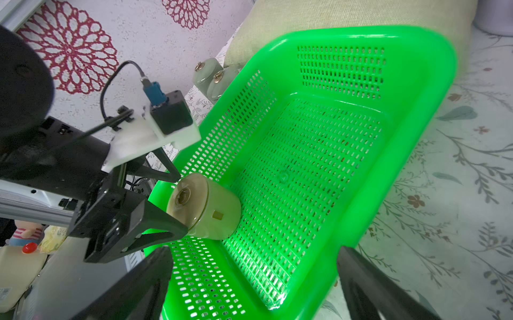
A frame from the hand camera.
depth of the tea canister at 214,216:
24.6 cm.
the tea canister at 214,216 horizontal side vs hand:
Left.
